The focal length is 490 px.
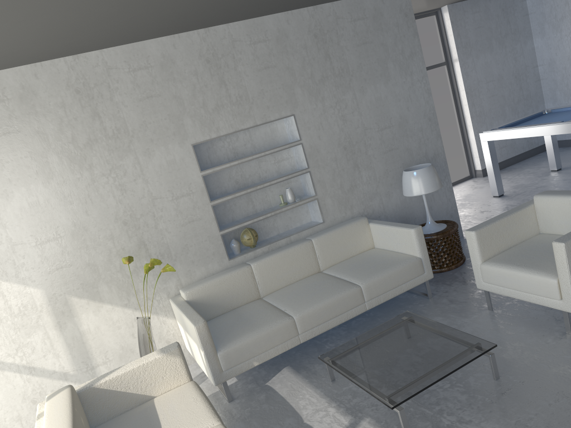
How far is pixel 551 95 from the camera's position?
763cm

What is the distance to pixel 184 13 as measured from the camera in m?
3.25

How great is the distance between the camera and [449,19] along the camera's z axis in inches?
272

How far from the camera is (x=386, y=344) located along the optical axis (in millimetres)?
3030

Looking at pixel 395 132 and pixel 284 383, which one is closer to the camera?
pixel 284 383

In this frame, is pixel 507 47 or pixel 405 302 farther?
pixel 507 47

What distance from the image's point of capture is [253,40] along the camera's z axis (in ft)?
13.2

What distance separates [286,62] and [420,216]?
6.45ft

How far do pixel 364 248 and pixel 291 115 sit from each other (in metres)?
1.31

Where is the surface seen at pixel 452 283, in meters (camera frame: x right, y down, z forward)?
(1.37, 0.57, 4.06)

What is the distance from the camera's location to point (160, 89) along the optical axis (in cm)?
375

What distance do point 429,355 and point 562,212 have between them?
1.45m

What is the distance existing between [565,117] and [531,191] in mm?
919

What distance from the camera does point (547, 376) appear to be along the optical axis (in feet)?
8.59

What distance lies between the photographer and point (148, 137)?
12.2 ft

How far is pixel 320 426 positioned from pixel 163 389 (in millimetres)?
924

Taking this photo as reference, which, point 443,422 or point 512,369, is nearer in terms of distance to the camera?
point 443,422

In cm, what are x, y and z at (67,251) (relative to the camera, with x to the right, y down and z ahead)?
(-157, 27, 355)

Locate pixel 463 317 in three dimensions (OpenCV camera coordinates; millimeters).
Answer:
(1250, 729, 3468)

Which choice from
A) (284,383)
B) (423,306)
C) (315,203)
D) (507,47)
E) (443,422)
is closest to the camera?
(443,422)

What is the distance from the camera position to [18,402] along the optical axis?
3.48 m

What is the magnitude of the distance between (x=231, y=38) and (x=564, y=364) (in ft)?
10.5

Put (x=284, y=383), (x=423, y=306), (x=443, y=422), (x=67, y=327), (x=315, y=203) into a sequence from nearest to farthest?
(x=443, y=422)
(x=284, y=383)
(x=67, y=327)
(x=423, y=306)
(x=315, y=203)
